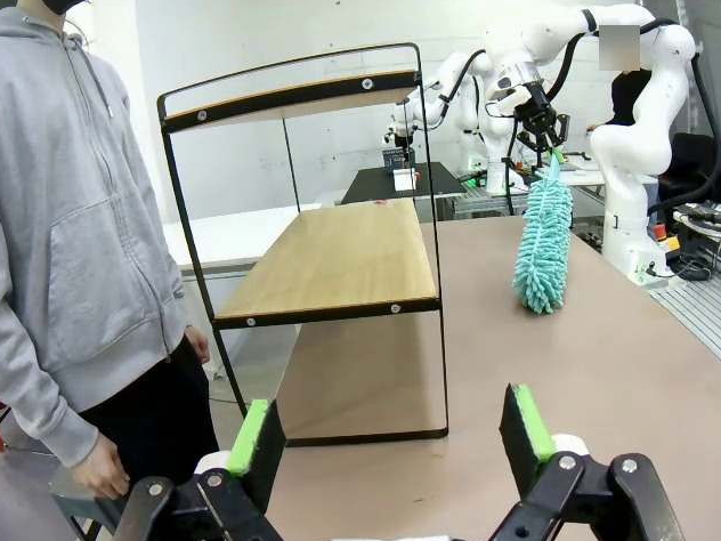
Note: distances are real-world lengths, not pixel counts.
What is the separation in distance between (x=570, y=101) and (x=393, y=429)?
3843 mm

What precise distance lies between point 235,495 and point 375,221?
51.5 centimetres

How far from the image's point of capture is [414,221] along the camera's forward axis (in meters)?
0.556

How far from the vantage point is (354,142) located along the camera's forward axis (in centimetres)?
346.1

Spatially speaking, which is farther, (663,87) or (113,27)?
(113,27)

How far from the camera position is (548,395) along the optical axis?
1.401 ft

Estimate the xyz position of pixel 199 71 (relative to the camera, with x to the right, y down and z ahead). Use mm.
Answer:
(-1001, -1243, 2234)

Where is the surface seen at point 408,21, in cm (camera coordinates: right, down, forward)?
(41.8, -214.5, 309.7)

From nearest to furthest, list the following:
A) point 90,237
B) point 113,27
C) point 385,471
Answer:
point 385,471 → point 90,237 → point 113,27

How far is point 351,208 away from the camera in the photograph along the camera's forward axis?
687 millimetres

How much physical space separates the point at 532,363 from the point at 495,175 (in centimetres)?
166.9

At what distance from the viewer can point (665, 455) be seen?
298 millimetres

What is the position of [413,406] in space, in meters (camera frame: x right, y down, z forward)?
(0.060, 0.155, 0.450)

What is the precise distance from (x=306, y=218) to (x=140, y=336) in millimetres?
319

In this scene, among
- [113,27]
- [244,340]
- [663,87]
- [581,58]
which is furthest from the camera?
[581,58]

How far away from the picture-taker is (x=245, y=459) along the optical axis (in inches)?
4.19

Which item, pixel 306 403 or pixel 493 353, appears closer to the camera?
pixel 306 403

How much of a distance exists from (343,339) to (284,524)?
1.053 feet

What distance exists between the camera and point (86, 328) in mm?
443

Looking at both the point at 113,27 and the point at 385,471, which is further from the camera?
the point at 113,27

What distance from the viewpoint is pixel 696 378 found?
1.247 ft

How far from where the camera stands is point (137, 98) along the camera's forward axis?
5.390ft

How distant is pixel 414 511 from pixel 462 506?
0.042m
